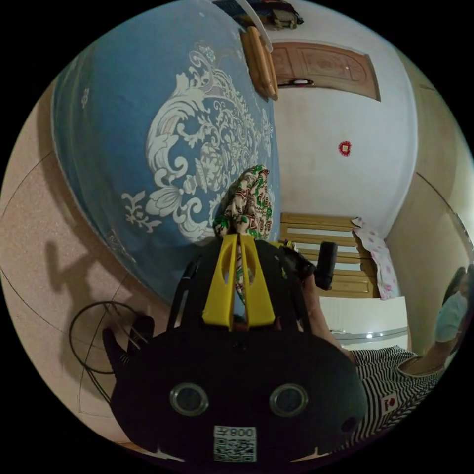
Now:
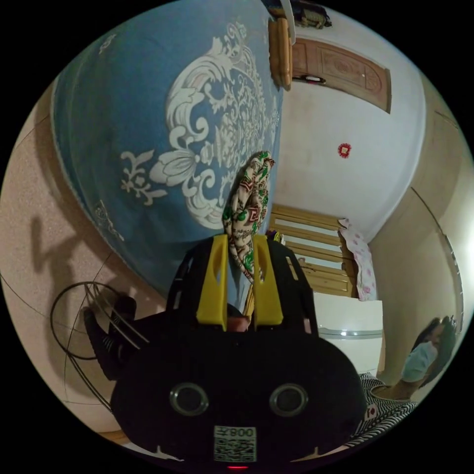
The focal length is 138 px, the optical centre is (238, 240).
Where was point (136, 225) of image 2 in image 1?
[144, 249]
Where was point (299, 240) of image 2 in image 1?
[314, 246]
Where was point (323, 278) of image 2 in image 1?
[342, 281]
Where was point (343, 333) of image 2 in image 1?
[369, 336]
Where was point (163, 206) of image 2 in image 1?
[160, 233]
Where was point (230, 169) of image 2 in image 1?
[219, 191]
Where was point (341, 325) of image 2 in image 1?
[366, 327]
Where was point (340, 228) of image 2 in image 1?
[354, 228]
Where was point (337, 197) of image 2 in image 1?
[346, 197]
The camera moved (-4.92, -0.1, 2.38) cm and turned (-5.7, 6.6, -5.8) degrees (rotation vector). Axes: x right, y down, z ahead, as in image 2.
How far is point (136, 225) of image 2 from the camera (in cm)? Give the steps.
Same point in image 1: (144, 249)
Lens distortion: too large to triangulate
Depth by eye ≈ 22.1 cm
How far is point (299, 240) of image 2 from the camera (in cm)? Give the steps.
Same point in image 1: (314, 246)
Lens distortion: too large to triangulate
Depth by eye ≈ 348.7 cm
